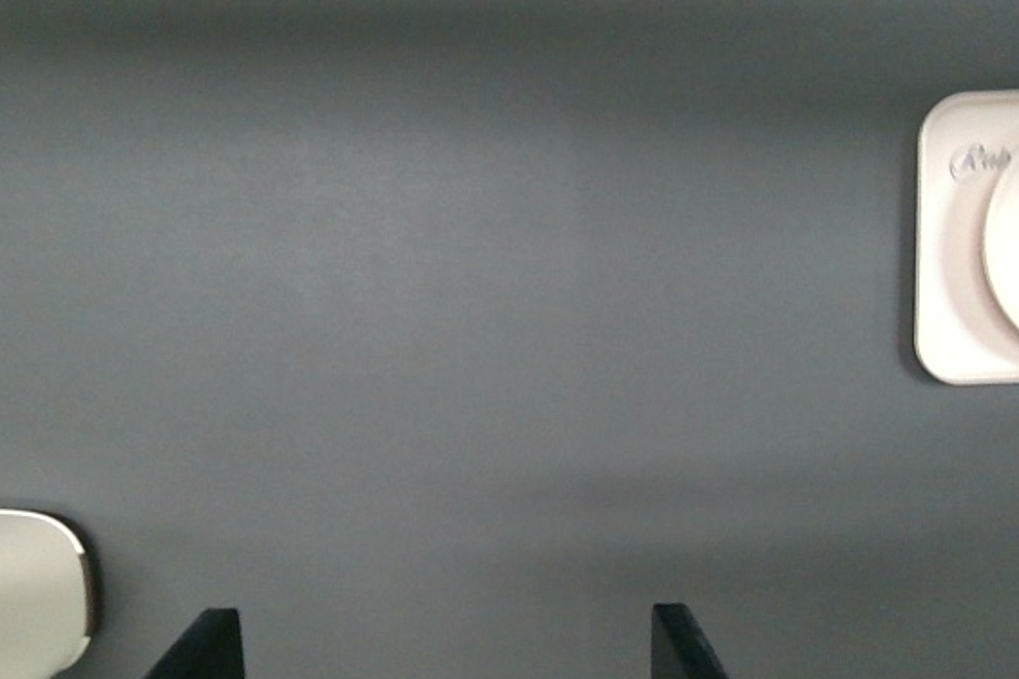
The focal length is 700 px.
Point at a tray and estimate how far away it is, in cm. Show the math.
Location: (961, 306)
Opposite edges: (990, 91), (990, 382)
Apparent size = 382 - 91 = 291 px
True size ≈ 22.5 cm
Depth = focal length · true size / apparent size = 700 · 22.5 / 291 = 54.1 cm
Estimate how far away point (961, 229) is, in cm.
54.5
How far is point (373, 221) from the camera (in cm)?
54.8
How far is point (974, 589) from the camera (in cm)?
57.3
